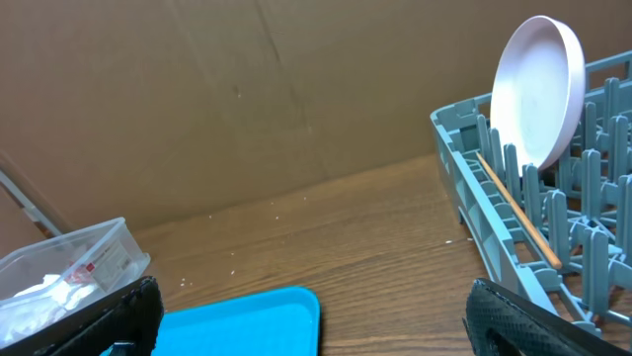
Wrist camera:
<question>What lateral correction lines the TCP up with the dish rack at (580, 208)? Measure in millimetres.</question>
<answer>right 300 mm</answer>
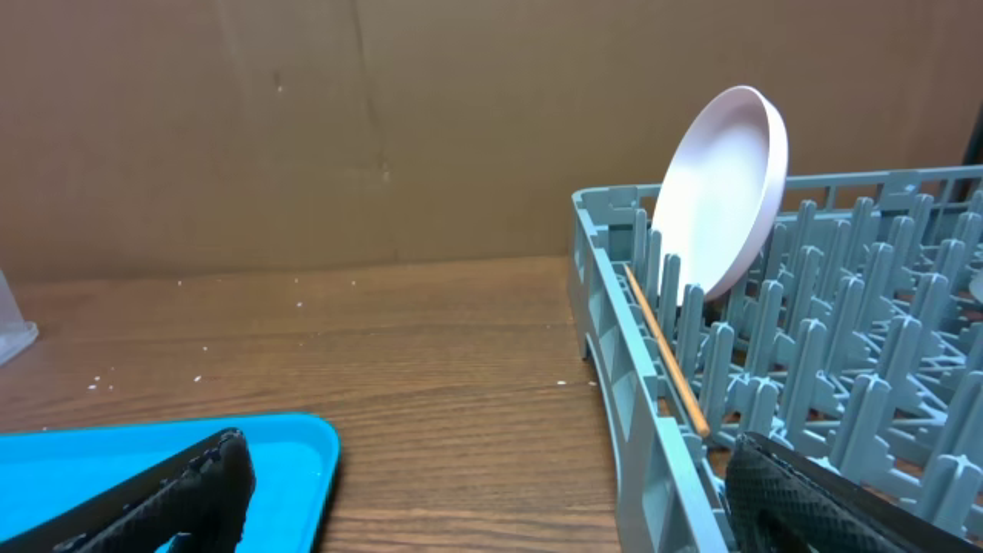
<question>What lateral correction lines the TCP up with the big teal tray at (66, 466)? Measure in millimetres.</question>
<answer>left 308 mm</answer>
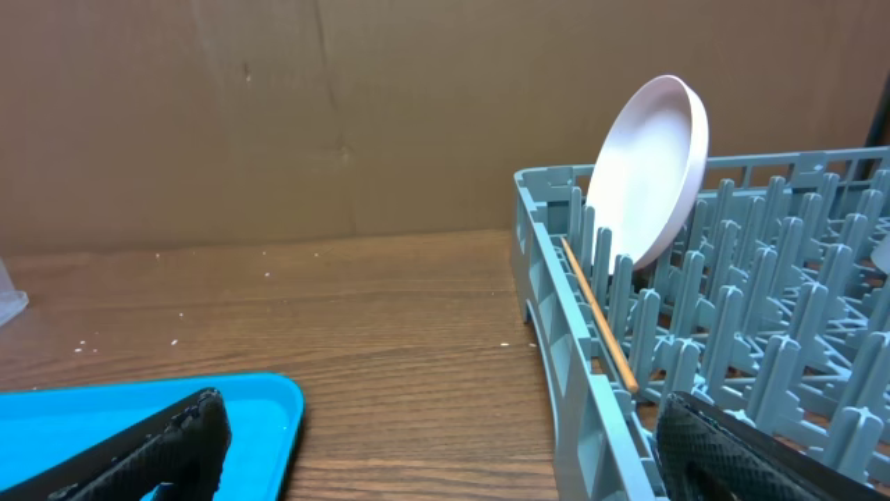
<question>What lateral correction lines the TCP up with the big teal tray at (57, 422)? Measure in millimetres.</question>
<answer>left 307 mm</answer>
